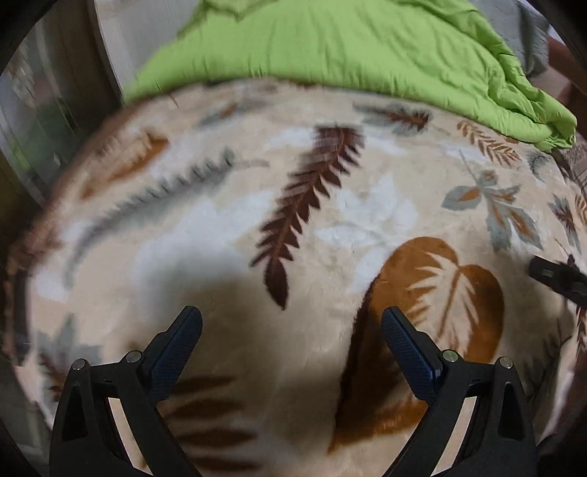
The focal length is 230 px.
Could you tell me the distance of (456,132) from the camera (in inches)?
10.33

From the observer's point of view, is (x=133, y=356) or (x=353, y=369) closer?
(x=133, y=356)

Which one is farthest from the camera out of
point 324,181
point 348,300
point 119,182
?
point 119,182

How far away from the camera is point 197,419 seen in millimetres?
88

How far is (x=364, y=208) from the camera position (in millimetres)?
174

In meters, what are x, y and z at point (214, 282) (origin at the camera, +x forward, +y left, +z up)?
(0.137, 0.050, -0.024)

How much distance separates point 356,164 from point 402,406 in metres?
0.205

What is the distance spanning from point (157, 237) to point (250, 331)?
111mm

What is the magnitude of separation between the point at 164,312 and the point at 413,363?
143mm

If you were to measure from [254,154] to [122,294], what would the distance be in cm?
17.1

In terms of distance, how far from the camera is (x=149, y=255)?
0.153 meters

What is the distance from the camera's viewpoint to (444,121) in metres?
0.282

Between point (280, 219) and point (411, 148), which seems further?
point (411, 148)

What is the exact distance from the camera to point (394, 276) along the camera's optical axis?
0.453 ft

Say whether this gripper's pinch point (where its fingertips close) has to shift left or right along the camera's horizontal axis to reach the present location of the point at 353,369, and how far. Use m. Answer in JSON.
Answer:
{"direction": "right", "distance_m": 0.033}

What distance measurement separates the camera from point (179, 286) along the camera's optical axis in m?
0.136

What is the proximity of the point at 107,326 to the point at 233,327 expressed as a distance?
0.343 feet

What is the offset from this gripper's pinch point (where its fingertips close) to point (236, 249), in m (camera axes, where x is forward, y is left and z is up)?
(0.020, 0.038, 0.031)

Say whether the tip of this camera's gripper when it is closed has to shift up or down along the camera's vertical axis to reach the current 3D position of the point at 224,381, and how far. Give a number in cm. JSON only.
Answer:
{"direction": "down", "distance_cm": 3.9}

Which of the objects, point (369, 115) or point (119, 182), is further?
point (369, 115)

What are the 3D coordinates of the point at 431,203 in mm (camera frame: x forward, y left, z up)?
(178, -129, 38)

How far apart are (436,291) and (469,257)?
0.053 meters

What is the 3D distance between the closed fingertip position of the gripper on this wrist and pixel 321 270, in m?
0.028

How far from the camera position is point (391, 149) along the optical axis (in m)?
0.224

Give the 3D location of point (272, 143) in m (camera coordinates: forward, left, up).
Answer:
(0.213, 0.020, 0.102)

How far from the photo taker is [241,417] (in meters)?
0.091

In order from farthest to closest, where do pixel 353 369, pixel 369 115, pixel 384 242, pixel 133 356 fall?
1. pixel 369 115
2. pixel 384 242
3. pixel 353 369
4. pixel 133 356
